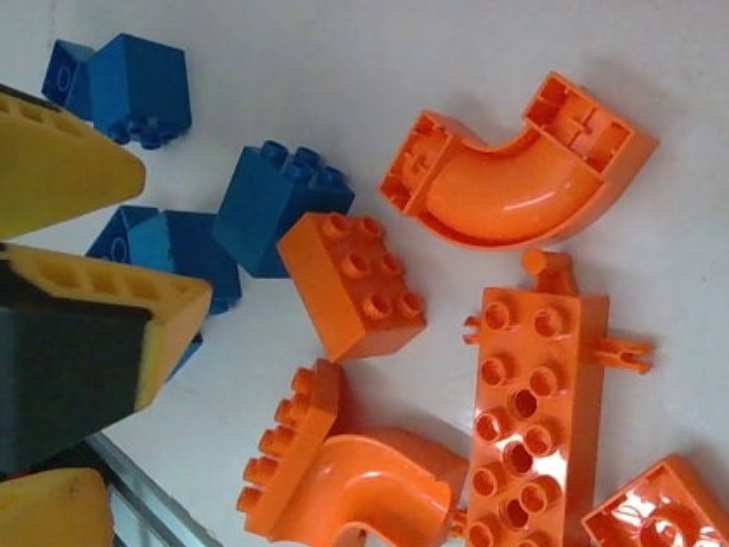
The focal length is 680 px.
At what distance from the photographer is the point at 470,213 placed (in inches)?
8.27

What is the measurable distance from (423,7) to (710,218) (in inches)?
4.93

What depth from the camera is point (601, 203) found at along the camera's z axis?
18.4 cm

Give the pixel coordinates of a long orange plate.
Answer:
(535, 473)

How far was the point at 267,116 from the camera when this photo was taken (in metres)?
0.295

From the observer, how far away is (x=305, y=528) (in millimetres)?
259

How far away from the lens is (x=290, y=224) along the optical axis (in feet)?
0.805

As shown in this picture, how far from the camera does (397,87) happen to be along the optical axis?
0.245 m

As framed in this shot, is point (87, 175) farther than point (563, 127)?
Yes

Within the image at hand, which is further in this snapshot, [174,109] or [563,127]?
[174,109]

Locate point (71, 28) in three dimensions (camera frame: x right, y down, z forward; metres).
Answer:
(-0.172, -0.145, 0.417)

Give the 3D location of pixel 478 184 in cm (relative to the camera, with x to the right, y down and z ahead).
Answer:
(3.6, -2.8, 20.7)

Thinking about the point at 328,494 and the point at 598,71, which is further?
the point at 328,494

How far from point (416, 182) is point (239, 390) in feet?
0.454

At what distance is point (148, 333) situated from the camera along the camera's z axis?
0.610 feet

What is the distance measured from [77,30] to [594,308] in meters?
0.359

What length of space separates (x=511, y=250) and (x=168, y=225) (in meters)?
0.153

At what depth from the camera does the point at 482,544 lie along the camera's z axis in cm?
19.6
